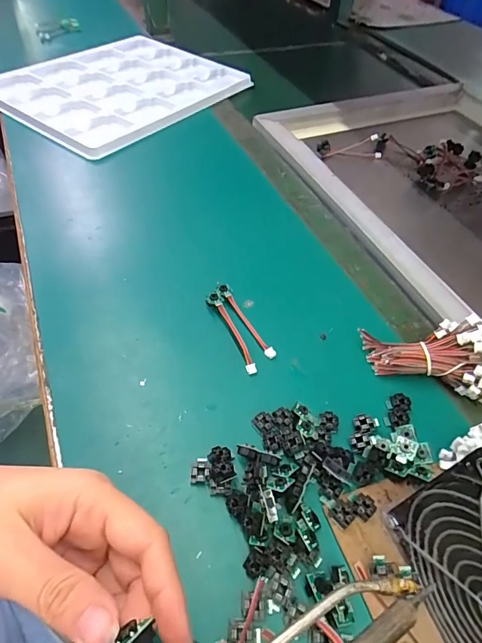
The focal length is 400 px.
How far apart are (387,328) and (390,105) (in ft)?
1.547

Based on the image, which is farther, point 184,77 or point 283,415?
point 184,77

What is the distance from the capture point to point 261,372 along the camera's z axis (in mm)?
340

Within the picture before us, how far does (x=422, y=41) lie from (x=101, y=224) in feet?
3.744

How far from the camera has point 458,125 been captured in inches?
30.45

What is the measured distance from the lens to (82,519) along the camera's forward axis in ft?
0.528

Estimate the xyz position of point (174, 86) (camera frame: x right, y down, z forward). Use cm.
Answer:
(-11.6, -40.6, 70.0)

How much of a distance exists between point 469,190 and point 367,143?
0.507 feet

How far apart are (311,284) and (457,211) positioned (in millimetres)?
261

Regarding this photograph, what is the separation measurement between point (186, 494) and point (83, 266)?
10.05 inches

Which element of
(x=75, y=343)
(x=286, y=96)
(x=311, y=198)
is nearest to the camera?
(x=75, y=343)

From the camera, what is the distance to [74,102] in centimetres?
61.7

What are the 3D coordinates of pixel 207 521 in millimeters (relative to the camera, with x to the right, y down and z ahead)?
(-23, 133, 262)

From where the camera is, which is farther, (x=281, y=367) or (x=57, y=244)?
(x=57, y=244)

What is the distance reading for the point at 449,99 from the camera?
742 millimetres

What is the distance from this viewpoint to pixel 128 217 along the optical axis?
44.1cm

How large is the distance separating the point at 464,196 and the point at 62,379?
547 mm

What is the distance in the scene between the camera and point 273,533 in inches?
9.96

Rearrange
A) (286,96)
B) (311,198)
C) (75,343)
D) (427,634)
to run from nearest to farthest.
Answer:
1. (427,634)
2. (75,343)
3. (311,198)
4. (286,96)

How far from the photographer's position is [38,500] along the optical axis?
0.160 m

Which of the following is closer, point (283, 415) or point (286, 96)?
point (283, 415)

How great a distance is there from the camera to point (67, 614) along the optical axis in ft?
0.454

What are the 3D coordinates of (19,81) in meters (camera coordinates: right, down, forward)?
(-0.355, -0.384, 0.645)
